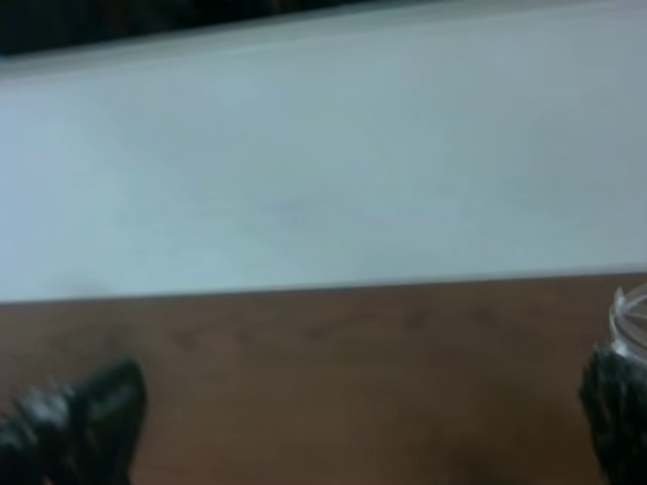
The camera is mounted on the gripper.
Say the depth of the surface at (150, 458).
47.3 centimeters
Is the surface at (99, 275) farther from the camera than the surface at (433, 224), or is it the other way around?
the surface at (99, 275)
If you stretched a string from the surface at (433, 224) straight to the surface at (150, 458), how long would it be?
44.9 centimeters
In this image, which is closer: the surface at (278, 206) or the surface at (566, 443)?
the surface at (566, 443)
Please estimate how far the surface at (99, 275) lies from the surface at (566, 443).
70.8 centimeters
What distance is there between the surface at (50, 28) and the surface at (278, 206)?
38.4 centimeters
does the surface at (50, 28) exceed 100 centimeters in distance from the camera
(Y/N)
N
